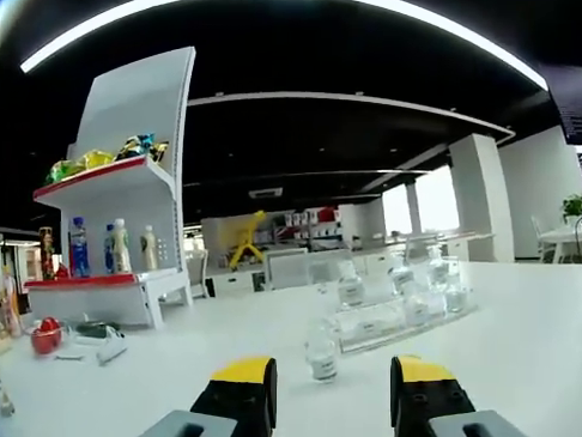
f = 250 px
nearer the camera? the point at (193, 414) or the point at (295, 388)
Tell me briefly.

Going with the point at (193, 414).

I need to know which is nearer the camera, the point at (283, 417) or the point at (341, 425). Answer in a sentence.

The point at (341, 425) is in front.

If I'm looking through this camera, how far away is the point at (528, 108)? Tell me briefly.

Somewhere near 250.8 cm.

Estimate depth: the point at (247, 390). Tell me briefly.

Somewhere near 7.5 cm.

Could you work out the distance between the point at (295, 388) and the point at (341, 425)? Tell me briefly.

Around 11.0 cm.

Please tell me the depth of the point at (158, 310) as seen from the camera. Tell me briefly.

About 68.5 cm.

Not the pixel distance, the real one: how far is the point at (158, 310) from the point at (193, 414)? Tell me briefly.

Roughly 77.7 cm.

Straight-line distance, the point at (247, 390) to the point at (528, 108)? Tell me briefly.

Roughly 502.4 cm in a straight line.

